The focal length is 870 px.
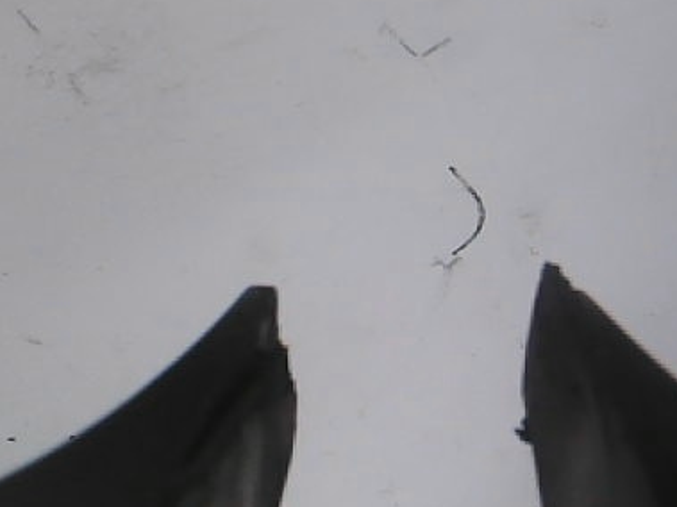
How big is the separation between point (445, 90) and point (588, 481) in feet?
1.050

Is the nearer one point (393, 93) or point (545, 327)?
point (545, 327)

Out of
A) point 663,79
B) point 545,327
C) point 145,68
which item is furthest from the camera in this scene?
point 145,68

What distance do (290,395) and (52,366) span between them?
0.899ft

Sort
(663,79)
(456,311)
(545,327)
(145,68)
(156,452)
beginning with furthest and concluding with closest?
(145,68) > (663,79) > (456,311) > (545,327) > (156,452)

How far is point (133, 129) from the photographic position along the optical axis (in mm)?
414

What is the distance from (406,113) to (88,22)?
0.170 meters

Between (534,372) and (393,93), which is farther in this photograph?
(393,93)

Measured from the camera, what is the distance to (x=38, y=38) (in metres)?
0.441

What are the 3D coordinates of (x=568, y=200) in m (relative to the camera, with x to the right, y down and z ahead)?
(0.099, -0.022, 0.370)

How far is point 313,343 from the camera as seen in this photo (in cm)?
36.2

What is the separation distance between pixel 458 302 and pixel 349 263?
4.9 cm

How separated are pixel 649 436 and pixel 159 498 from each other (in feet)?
0.143

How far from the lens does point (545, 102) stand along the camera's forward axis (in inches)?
15.35

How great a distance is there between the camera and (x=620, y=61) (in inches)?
15.47

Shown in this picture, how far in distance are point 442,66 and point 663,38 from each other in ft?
0.347

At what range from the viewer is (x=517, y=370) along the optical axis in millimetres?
345

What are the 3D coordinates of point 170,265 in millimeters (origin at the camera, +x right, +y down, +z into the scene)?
(-71, 4, 384)

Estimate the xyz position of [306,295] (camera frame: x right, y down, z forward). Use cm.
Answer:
(-1.3, 1.7, 37.0)

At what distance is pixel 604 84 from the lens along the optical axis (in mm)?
390

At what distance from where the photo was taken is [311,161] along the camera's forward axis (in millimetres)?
395

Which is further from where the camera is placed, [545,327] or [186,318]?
[186,318]

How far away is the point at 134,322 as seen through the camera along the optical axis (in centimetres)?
37.6
